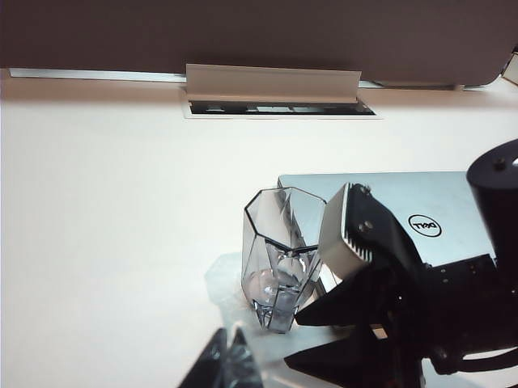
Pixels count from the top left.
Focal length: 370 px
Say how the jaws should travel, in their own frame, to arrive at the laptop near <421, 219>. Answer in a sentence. You'd move 0.201 m to the right, 0.171 m down and 0.327 m forward.
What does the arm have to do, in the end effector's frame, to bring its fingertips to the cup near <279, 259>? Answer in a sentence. In the gripper's frame, the offset from the fingertips to the cup near <279, 259> is 0.018 m to the right, 0.099 m down and 0.156 m forward.
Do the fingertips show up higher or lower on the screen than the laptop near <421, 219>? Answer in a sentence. The fingertips are lower in the image.
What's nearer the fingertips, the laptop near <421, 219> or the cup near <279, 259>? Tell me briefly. The nearer one: the cup.
